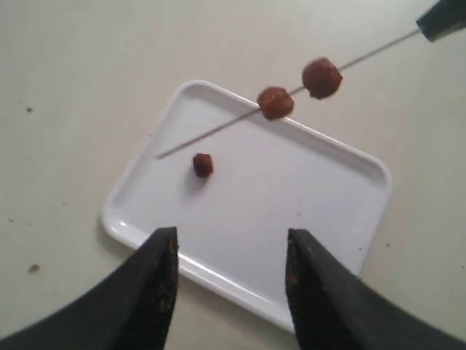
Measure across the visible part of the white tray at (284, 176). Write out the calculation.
Real span ≈ 25.5 cm
Edge pixels: (145, 147), (363, 261)
Span in pixels = √((363 - 145)² + (261 - 147)²) = 246 px
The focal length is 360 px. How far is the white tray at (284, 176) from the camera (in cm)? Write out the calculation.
Depth = focal length × real span / span in pixels = 360 × 25.5 / 246 = 37.3 cm
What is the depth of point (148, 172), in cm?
38.6
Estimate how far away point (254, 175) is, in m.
0.386
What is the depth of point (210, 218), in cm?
37.3
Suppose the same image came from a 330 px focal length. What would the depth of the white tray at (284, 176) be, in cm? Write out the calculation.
Depth = focal length × real span / span in pixels = 330 × 25.5 / 246 = 34.2 cm
